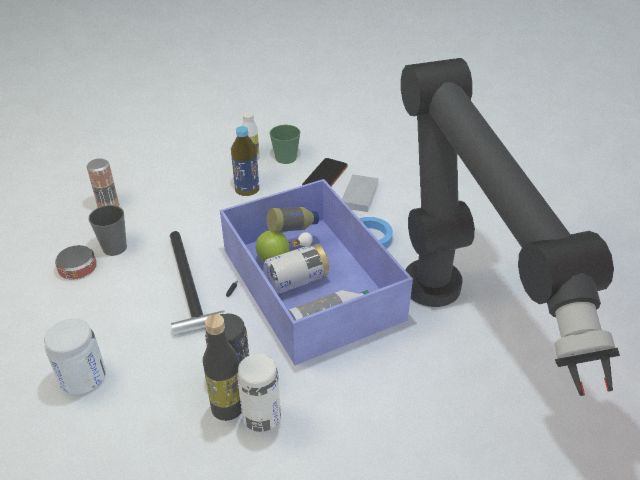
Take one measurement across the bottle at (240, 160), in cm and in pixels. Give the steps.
Actual span ≈ 6.2 cm
Edges: (232, 161), (257, 160)
Span in pixels = √((257 - 232)² + (161 - 160)²) = 25 px
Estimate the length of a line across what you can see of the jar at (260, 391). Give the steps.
Actual span ≈ 6.4 cm
Edges: (240, 394), (278, 390)
Span in pixels = √((278 - 240)² + (394 - 390)²) = 38 px
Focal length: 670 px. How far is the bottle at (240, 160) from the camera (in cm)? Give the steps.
Depth = focal length × actual span / span in pixels = 670 × 6.2 / 25 = 166.2 cm
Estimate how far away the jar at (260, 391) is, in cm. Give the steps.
Depth = focal length × actual span / span in pixels = 670 × 6.4 / 38 = 112.8 cm
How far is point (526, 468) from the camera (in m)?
1.14
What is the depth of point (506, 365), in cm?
130.6
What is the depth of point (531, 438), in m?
1.18
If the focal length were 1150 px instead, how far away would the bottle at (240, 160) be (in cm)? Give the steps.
Depth = focal length × actual span / span in pixels = 1150 × 6.2 / 25 = 285.2 cm
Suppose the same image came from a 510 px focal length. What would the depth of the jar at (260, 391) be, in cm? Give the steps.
Depth = focal length × actual span / span in pixels = 510 × 6.4 / 38 = 85.9 cm
